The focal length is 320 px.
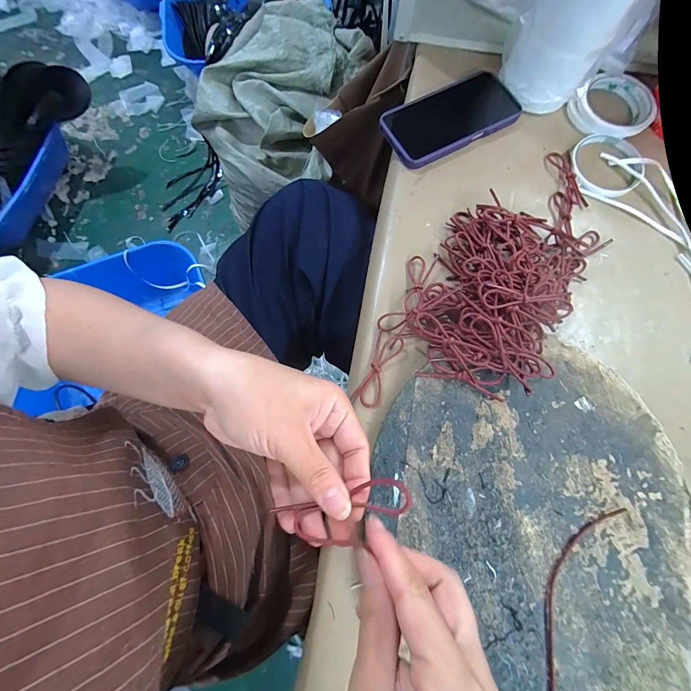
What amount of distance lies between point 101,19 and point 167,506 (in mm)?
1717

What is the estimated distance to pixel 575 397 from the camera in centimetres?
29.4

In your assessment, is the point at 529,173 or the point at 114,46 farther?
the point at 114,46

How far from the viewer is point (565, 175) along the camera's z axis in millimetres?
356

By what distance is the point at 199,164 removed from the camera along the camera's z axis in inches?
44.70

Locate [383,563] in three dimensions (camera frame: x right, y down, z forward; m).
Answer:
(0.020, 0.115, 0.166)

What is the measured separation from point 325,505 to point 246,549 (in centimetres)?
20.9

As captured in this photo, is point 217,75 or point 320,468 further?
point 217,75

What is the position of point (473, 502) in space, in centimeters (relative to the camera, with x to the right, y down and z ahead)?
(11.0, 13.6, 27.3)

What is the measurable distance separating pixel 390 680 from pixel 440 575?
5.0cm

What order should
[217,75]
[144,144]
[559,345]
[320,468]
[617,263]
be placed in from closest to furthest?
[320,468]
[559,345]
[617,263]
[217,75]
[144,144]

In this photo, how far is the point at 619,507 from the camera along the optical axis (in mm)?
270

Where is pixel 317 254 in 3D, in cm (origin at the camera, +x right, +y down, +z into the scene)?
(-3.3, -10.7, 37.1)

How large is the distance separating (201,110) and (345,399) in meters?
0.820

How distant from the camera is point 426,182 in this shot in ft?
1.189

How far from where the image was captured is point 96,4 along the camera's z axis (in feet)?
3.728

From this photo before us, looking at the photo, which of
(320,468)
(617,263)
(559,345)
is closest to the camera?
(320,468)

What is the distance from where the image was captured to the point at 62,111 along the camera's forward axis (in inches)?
34.43

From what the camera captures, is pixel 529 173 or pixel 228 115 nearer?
pixel 529 173

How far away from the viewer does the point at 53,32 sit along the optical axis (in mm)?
1074

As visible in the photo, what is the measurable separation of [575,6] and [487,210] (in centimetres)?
18.7

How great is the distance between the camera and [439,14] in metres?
0.424

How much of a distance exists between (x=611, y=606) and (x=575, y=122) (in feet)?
1.626
